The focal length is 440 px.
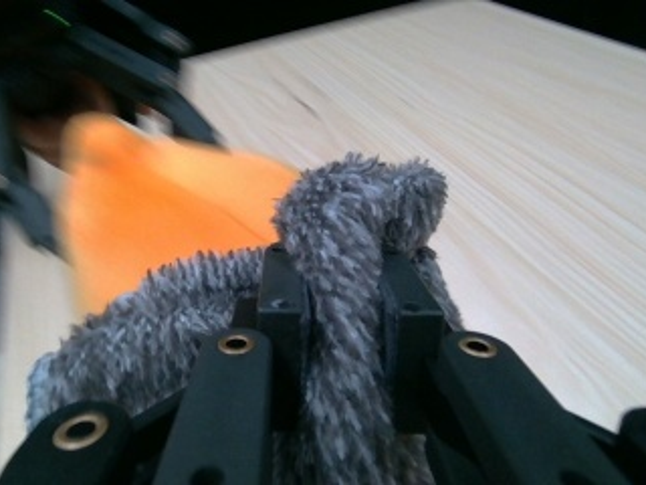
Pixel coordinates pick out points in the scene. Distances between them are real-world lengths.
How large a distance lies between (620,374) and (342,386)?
19.0 centimetres

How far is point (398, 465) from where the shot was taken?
0.08 metres

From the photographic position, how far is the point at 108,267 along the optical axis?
0.391 ft

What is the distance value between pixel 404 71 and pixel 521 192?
212 mm

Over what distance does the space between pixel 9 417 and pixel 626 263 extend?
331 millimetres

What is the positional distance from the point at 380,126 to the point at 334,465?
0.34 m

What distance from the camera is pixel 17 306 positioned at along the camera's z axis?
0.24 m

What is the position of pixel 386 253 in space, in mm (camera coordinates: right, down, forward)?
(13, 2, 92)

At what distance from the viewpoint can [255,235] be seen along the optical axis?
0.12m

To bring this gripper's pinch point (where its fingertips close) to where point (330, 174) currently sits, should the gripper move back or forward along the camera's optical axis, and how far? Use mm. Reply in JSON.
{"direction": "back", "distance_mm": 18}

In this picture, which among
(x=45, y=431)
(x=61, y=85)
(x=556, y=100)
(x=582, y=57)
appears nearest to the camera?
(x=45, y=431)

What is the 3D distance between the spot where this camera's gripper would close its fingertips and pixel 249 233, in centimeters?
2.4

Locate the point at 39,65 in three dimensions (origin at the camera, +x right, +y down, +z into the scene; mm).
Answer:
(-124, -78, 181)

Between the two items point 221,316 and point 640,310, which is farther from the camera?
point 640,310

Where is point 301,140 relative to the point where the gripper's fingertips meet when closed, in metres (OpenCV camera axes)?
(-0.018, -0.092, 0.254)

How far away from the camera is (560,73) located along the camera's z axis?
0.44m

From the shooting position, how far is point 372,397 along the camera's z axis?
7.6 centimetres

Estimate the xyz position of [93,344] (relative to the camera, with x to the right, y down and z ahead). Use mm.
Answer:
(-44, 20, 81)

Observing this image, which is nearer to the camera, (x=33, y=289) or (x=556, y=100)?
(x=33, y=289)

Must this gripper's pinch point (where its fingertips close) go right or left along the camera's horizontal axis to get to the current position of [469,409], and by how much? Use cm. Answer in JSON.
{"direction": "right", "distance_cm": 2.0}

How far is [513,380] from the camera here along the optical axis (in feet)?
0.21

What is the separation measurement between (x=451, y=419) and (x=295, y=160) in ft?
0.97

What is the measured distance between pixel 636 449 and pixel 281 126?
361 mm

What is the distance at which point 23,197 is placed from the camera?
0.471 feet

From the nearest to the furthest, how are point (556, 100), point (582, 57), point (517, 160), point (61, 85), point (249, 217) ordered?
point (249, 217) → point (61, 85) → point (517, 160) → point (556, 100) → point (582, 57)

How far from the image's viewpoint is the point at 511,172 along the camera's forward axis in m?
0.32

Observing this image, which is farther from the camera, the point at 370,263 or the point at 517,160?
the point at 517,160
